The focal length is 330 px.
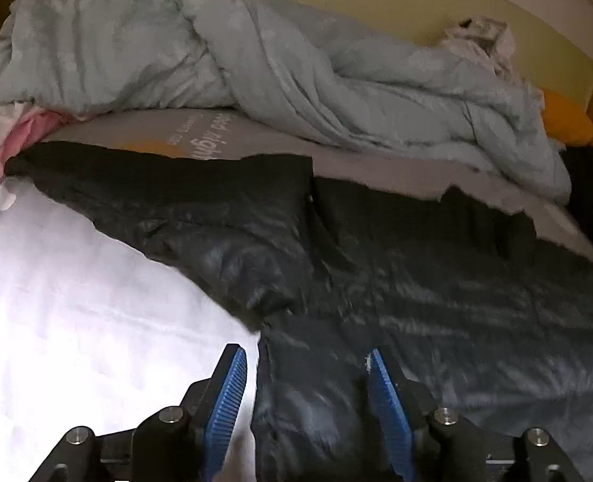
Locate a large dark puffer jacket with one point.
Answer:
(440, 296)

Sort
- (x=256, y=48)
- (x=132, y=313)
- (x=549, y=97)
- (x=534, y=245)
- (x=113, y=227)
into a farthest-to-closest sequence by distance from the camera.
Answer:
(x=549, y=97), (x=256, y=48), (x=534, y=245), (x=113, y=227), (x=132, y=313)

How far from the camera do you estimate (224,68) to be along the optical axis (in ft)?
1.742

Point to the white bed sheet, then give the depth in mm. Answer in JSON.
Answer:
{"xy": [40, 312], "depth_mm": 189}

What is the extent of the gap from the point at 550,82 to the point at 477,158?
69.4cm

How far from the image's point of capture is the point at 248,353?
21.2 centimetres

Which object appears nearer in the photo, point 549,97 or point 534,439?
point 534,439

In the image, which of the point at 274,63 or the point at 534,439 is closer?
the point at 534,439

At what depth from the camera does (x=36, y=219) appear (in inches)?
10.53

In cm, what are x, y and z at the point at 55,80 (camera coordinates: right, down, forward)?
(-41.0, -28.5, 39.7)

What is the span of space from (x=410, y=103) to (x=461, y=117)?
0.135 meters

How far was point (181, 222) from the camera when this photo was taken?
0.835 feet

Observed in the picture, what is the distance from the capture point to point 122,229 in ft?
0.877

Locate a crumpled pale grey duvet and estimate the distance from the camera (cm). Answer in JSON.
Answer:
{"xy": [199, 56], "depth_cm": 53.0}

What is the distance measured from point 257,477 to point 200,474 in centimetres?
8.9

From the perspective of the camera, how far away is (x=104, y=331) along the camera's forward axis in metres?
0.195

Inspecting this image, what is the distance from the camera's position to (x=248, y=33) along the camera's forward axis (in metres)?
0.488

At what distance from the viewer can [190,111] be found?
0.595 metres

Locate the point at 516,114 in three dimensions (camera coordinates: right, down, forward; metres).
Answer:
(0.503, -0.307, 0.594)

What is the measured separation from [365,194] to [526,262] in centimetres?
24.2
